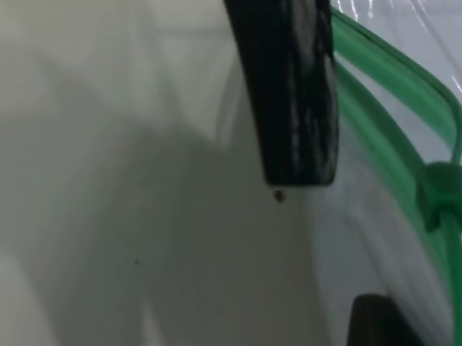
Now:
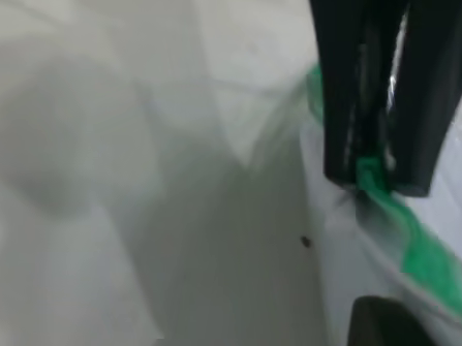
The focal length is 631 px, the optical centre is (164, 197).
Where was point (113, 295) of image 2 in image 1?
[53, 302]
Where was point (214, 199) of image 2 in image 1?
[165, 160]
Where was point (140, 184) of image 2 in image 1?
[75, 157]
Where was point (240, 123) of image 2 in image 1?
[188, 60]
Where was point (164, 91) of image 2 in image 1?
[95, 36]
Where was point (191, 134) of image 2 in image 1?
[132, 84]
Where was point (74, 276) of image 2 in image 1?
[4, 287]
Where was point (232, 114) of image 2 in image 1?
[178, 50]
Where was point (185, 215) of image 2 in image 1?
[132, 185]
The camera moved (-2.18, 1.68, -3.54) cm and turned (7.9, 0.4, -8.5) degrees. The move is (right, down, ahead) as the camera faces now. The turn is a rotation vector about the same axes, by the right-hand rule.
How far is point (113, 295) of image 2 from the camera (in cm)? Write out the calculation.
Same point in image 1: (53, 302)
Lens distortion: small
Corrected for the turn = (53, 302) rotated by (-7.9, -0.4, 8.5) degrees = (24, 375)
Shift in x = 24 - 113 = -89 px
Pixels from centre = 24 - 164 = -140 px
Depth = (focal length * move right - pixels from centre * move ahead) / shift = (631 * (-2.18) - (-140) * (-3.54)) / (-89) = (-1375.58 - 495.6) / (-89) = -1871.18 / (-89) = 21.0 cm
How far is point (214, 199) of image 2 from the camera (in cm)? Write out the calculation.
Same point in image 1: (165, 160)
Lens distortion: small
Corrected for the turn = (165, 160) rotated by (-7.9, -0.4, 8.5) degrees = (160, 247)
Shift in x = 160 - 214 = -54 px
Pixels from centre = 160 - 164 = -4 px
Depth = (focal length * move right - pixels from centre * move ahead) / shift = (631 * (-2.18) - (-4) * (-3.54)) / (-54) = (-1375.58 - 14.16) / (-54) = -1389.74 / (-54) = 25.7 cm
